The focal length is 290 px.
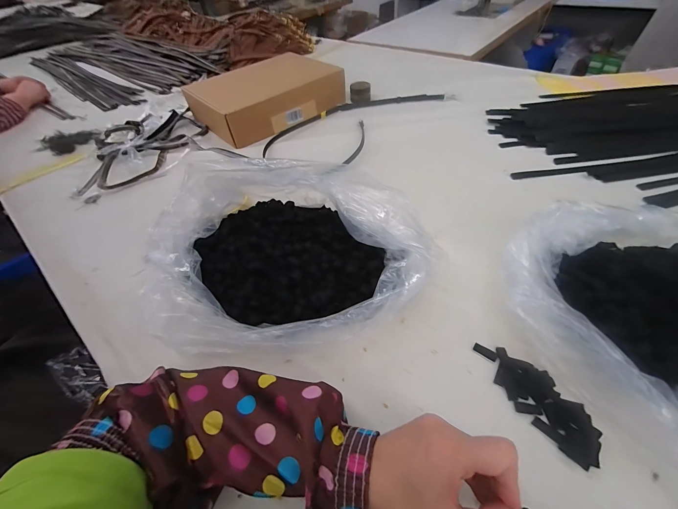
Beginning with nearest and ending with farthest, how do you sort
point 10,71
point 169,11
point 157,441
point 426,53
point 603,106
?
point 157,441
point 603,106
point 426,53
point 169,11
point 10,71

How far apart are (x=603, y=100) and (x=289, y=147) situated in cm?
77.0

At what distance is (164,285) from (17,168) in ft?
2.492

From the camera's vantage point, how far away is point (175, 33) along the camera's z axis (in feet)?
4.139

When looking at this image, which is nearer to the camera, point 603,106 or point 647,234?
point 647,234

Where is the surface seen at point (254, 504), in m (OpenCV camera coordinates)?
(-0.078, 0.232, 0.268)

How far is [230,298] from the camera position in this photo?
383mm

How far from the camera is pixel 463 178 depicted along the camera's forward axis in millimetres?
573

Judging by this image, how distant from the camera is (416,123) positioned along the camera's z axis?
28.00 inches

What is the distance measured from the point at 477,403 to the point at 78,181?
0.863 m

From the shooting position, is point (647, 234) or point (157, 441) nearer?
point (157, 441)

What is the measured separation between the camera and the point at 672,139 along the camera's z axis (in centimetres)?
58.8

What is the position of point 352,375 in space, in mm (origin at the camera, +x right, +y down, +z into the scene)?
(16, 142, 340)

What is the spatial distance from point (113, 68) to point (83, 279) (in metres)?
1.146

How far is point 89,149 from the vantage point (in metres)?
0.732

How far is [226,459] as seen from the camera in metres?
0.229

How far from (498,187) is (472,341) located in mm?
327

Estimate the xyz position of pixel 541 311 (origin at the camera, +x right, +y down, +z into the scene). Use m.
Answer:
(0.223, 0.063, 0.319)

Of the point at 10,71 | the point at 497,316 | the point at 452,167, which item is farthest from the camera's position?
the point at 10,71

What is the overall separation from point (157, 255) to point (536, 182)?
630mm

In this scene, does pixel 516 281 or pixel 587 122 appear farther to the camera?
pixel 587 122

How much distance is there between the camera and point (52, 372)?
670 mm

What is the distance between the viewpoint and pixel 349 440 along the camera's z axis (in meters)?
0.231
